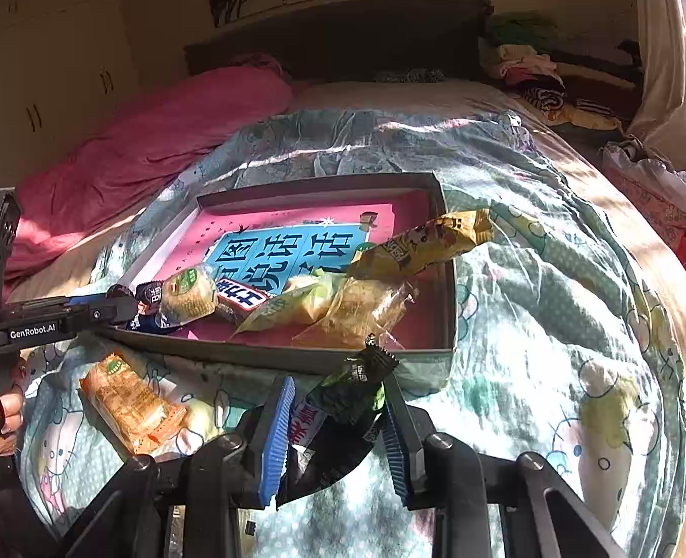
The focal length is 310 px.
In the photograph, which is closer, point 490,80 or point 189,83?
point 189,83

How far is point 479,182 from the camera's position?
0.364 metres

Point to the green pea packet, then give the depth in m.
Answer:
(348, 406), 0.105 m

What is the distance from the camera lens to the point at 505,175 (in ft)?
1.233

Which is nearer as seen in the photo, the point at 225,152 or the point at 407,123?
the point at 407,123

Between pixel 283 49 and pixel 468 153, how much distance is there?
190.9 cm

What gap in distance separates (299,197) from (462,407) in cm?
28.6

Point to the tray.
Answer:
(446, 297)

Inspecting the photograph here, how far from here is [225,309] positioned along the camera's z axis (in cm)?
21.2

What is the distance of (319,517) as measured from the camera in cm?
12.5

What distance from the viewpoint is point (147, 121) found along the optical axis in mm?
614

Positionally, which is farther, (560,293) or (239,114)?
(239,114)

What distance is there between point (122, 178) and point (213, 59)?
76.14 inches

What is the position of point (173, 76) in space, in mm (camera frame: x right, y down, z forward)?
(-1351, -1685, 1843)

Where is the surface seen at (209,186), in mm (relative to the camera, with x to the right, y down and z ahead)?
(-231, -165, 488)

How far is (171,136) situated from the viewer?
0.647m

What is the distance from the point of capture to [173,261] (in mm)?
317

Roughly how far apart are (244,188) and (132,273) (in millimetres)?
169

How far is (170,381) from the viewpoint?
0.625 feet
